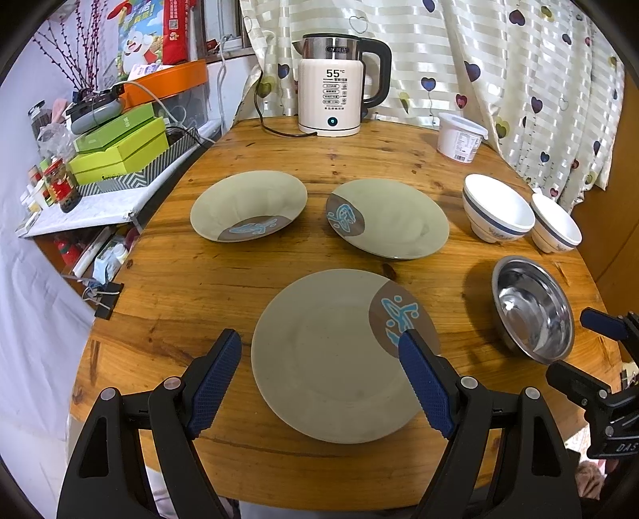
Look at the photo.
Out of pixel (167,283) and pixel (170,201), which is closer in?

Pixel (167,283)

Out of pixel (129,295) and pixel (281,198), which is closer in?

Pixel (129,295)

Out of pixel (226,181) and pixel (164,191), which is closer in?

Pixel (226,181)

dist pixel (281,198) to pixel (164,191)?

Roughly 317 millimeters

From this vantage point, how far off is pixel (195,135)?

Roughly 488 millimeters

